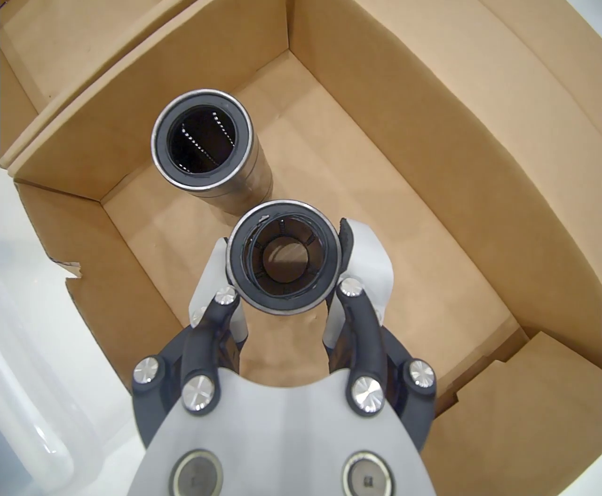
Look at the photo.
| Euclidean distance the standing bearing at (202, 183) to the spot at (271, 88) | 12.4 centimeters |
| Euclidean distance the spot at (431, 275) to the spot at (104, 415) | 28.8 centimeters |
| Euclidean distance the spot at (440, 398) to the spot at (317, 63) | 26.5 centimeters |
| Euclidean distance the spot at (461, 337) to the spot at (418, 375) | 13.0 centimeters |
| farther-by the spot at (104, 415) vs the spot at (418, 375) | 10.8 centimeters |
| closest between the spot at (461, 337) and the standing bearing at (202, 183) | the standing bearing at (202, 183) |
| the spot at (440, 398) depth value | 15.6 centimeters |
